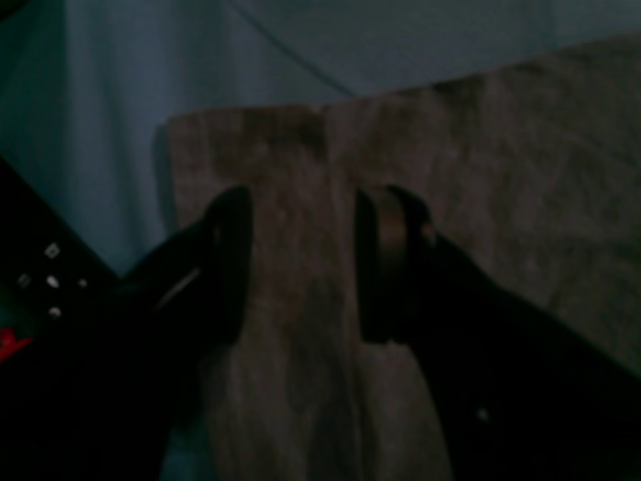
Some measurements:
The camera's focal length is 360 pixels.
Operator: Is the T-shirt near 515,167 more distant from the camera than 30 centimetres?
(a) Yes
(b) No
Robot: b
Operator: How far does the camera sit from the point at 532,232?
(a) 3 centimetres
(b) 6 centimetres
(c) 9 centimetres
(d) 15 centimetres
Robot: d
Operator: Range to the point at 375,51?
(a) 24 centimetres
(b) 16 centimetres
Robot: b
